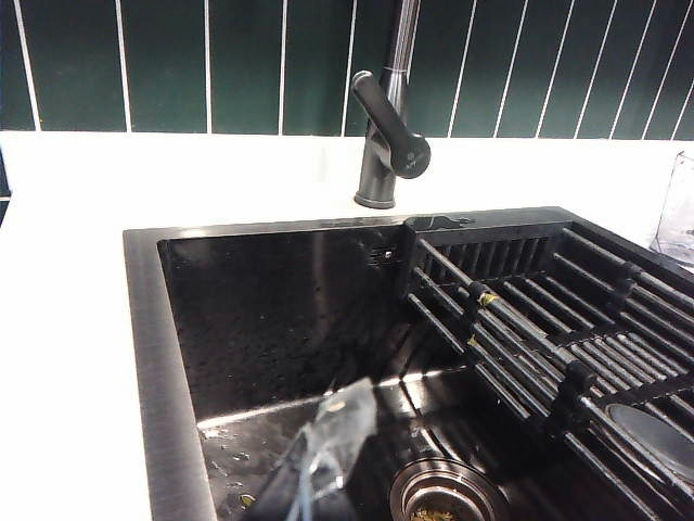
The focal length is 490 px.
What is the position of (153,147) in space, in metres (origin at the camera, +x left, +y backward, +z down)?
(0.207, -0.504, -0.117)

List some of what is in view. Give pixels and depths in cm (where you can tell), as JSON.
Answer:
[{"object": "round drain", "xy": [447, 495], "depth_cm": 46.6}, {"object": "ribbed black rack", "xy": [543, 325]}]

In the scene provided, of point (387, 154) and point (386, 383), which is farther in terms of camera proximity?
point (386, 383)

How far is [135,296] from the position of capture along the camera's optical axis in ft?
1.08

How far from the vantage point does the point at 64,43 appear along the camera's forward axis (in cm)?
44.1

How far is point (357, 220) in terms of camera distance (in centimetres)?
49.5

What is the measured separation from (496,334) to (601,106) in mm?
514

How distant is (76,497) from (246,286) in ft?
0.88

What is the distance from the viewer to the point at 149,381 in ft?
0.85

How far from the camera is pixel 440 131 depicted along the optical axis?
2.123 ft

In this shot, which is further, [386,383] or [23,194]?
[386,383]

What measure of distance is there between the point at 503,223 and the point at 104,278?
15.28 inches

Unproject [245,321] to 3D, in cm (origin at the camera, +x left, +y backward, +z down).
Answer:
(10.6, -47.2, 5.8)

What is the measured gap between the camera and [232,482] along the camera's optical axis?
45.2 cm

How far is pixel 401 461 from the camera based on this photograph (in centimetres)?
49.8

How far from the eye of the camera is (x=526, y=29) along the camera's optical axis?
628mm

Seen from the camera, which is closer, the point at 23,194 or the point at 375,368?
the point at 23,194

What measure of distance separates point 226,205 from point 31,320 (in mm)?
235
